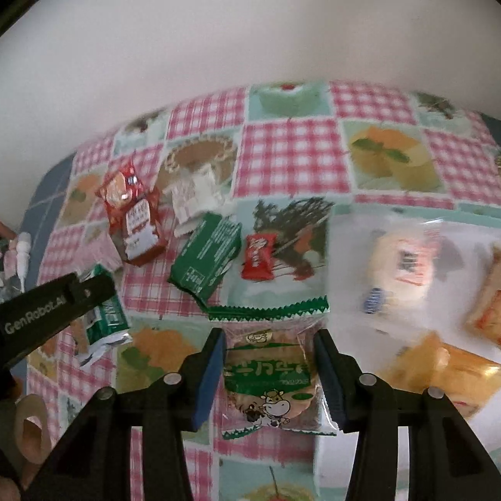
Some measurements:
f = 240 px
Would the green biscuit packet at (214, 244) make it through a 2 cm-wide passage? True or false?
false
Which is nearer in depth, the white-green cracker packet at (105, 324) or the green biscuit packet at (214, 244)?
That would be the white-green cracker packet.
